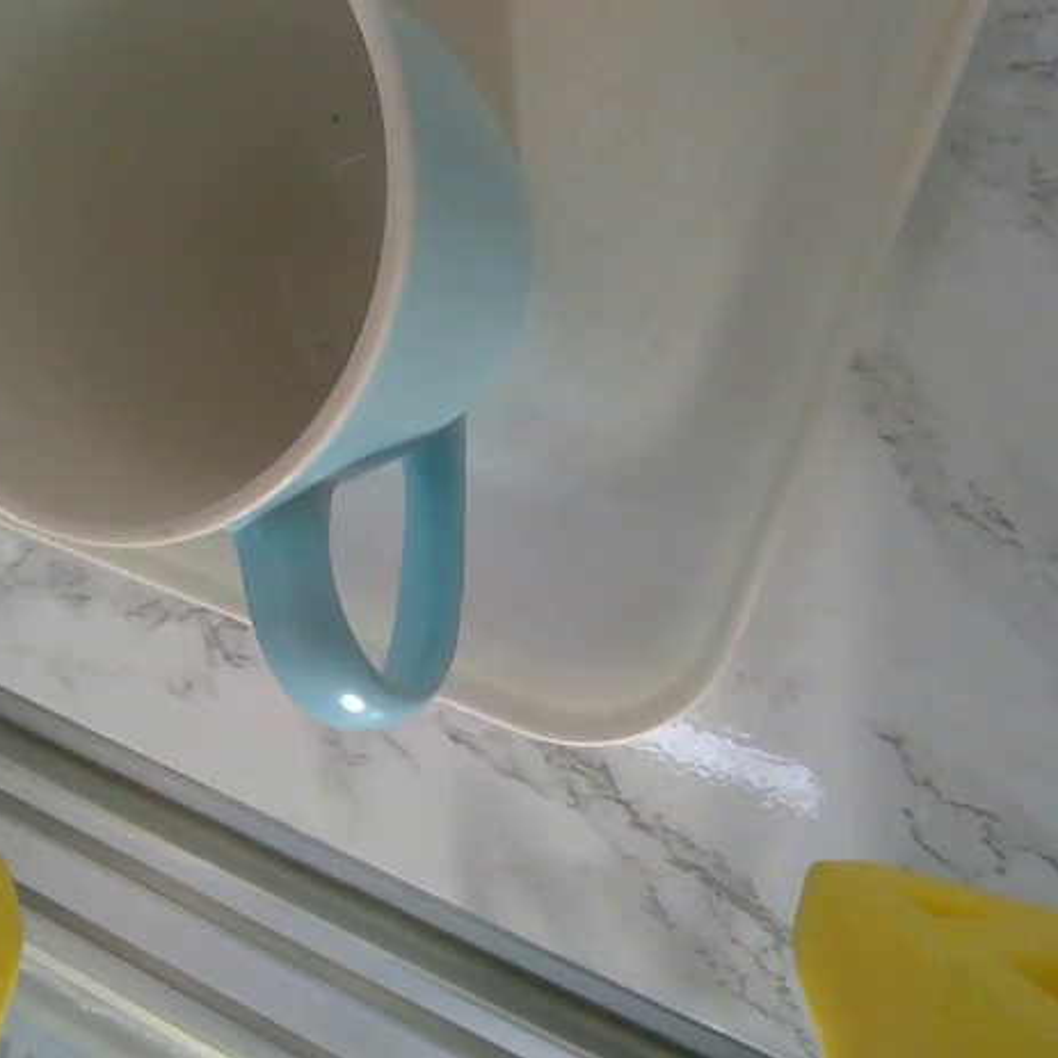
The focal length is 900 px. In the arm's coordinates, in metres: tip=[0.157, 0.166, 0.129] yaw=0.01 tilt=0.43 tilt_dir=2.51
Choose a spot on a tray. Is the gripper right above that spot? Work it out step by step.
Tray: at (700, 346)
Spot straight below the gripper: (589, 634)
Error right in the image ≈ 0.020 m
Error up in the image ≈ 0.062 m
Image right, in the arm's axes = (cos(yaw), sin(yaw)) = (cos(0.01), sin(0.01)) = (1.000, 0.010)
Image up, in the arm's axes = (-sin(yaw), cos(yaw)) = (-0.010, 1.000)
Move = error right × image right + error up × image up = 0.020 × (1.000, 0.010) + 0.062 × (-0.010, 1.000) = (0.019, 0.062) m
New position = tip + move = (0.157, 0.166) + (0.019, 0.062) = (0.176, 0.228) m
Length of the move = √(0.019² + 0.062²) = 0.065 m
Lined up (within 0.02 m)? 0.065 ≥ 0.02, so no
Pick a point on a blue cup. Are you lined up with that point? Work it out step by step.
Blue cup: at (129, 252)
Spot straight below the gripper: (589, 634)
Error right in the image ≈ -0.073 m
Error up in the image ≈ 0.076 m
Image right, in the arm's axes = (cos(yaw), sin(yaw)) = (cos(0.01), sin(0.01)) = (1.000, 0.010)
Image up, in the arm's axes = (-sin(yaw), cos(yaw)) = (-0.010, 1.000)
Move = error right × image right + error up × image up = -0.073 × (1.000, 0.010) + 0.076 × (-0.010, 1.000) = (-0.074, 0.075) m
New position = tip + move = (0.157, 0.166) + (-0.074, 0.075) = (0.083, 0.241) m
Length of the move = √((-0.074)² + 0.075²) = 0.105 m
Lined up (within 0.02 m)? 0.105 ≥ 0.02, so no
